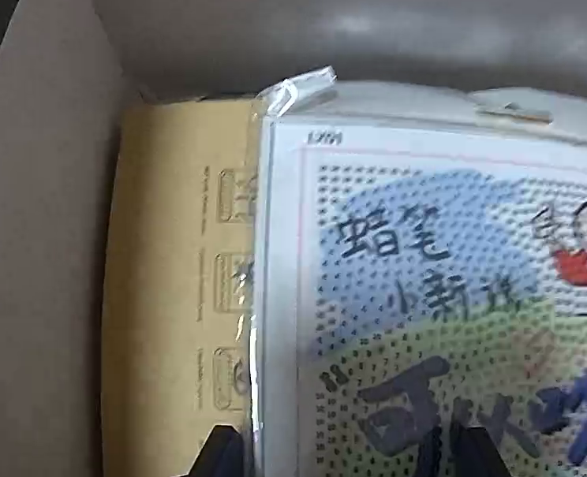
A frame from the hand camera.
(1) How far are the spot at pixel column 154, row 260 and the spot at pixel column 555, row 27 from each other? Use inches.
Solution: In the real scene, the spot at pixel column 154, row 260 and the spot at pixel column 555, row 27 are separated by 6.0 inches, point to point.
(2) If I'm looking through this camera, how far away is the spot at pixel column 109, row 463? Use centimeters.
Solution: The distance from the camera to the spot at pixel column 109, row 463 is 12.9 centimeters.
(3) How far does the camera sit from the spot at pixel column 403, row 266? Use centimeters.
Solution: The distance from the camera to the spot at pixel column 403, row 266 is 12.3 centimeters.
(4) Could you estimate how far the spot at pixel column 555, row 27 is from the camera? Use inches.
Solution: Seen from the camera, the spot at pixel column 555, row 27 lies at a depth of 5.5 inches.
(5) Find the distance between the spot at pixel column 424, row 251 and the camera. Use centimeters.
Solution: From where the picture was taken, the spot at pixel column 424, row 251 is about 12.4 centimeters away.
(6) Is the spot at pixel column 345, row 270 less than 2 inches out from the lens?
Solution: No
